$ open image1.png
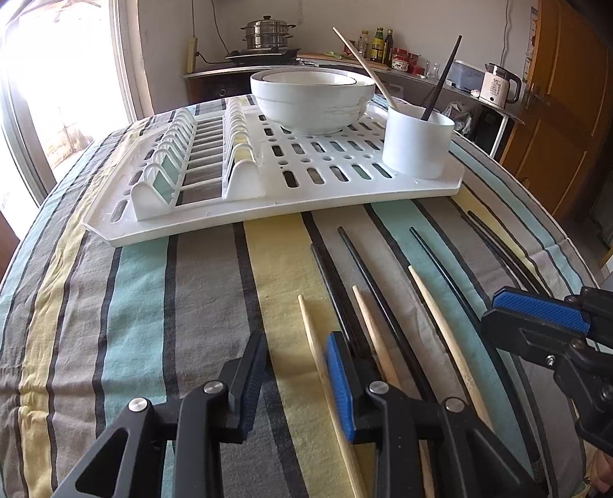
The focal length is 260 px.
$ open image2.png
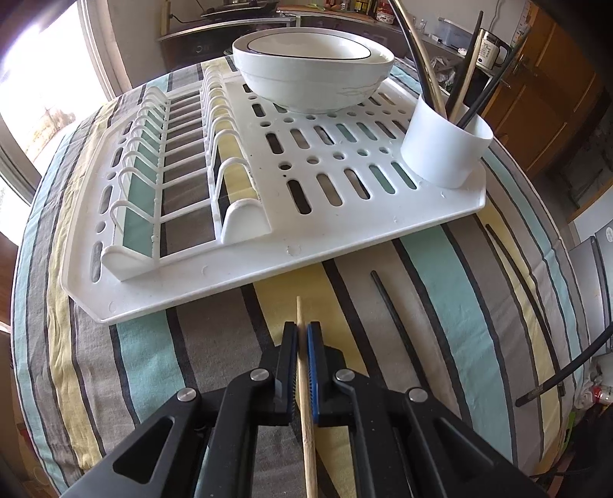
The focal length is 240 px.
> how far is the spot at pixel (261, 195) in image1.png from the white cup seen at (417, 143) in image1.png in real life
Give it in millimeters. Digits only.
148
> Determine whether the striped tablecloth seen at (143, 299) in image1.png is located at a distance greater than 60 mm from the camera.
Yes.
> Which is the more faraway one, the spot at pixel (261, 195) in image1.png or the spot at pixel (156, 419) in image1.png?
spot at pixel (261, 195) in image1.png
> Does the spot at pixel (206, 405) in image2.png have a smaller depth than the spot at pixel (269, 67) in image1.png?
Yes.
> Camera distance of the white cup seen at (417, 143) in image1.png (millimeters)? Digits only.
205
